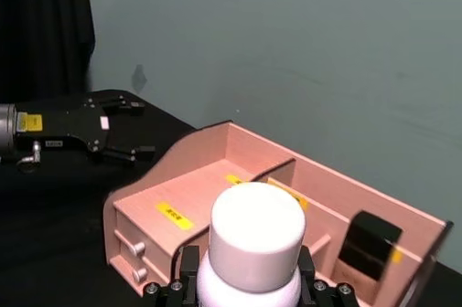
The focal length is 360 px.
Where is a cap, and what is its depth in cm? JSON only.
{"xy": [256, 231], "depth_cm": 12.0}
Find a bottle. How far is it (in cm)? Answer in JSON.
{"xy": [248, 276], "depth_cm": 12.0}
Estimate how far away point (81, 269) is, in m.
0.398
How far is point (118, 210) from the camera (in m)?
0.381
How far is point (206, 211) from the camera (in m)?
0.385
